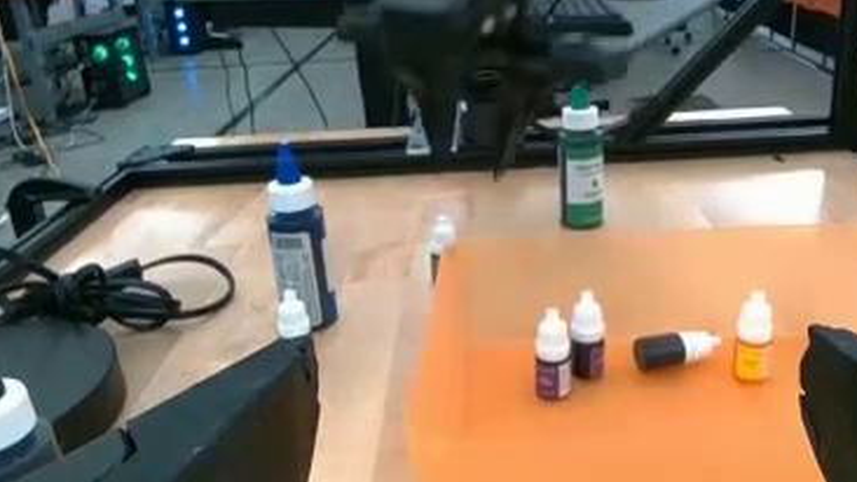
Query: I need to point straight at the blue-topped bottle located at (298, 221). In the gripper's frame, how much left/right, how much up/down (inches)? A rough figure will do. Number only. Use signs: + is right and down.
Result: -5, 4
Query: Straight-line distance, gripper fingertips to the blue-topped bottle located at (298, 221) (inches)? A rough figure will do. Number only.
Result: 14
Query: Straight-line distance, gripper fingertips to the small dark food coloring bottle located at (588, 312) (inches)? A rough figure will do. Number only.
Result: 12
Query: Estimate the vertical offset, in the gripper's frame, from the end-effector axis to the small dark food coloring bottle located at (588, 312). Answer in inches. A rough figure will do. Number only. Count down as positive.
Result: 5
